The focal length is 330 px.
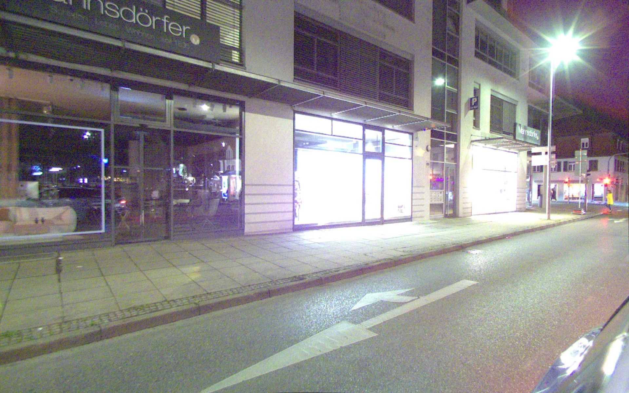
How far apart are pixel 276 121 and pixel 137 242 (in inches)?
183

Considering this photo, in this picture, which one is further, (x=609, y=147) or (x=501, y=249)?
(x=609, y=147)

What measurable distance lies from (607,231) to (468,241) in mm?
7491

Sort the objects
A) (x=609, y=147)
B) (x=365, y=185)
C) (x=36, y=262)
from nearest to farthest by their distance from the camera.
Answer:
(x=36, y=262) → (x=365, y=185) → (x=609, y=147)

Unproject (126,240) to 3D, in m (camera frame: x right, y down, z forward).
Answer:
(-4.04, 1.01, 7.15)

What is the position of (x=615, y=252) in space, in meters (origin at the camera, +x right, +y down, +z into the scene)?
(7.28, 1.38, 7.77)

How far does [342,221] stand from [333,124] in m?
3.57

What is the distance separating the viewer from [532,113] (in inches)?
987

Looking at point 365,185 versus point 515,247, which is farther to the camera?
point 365,185

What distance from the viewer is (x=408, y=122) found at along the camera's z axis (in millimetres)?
12295

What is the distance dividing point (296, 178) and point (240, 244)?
136 inches

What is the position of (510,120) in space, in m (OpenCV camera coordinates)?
(12.11, -4.21, 19.69)

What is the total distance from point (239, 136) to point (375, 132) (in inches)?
284

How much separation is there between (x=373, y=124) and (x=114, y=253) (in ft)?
29.4

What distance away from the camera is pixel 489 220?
14.1 metres

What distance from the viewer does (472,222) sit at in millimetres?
13165

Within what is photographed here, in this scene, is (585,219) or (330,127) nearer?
(330,127)

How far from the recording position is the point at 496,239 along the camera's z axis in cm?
974

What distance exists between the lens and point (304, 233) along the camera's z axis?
30.4ft

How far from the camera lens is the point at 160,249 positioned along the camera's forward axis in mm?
6583

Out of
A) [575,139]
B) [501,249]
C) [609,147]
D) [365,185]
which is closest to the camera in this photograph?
[501,249]

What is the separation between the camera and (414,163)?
13.5 m

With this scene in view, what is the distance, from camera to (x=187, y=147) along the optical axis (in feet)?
48.0
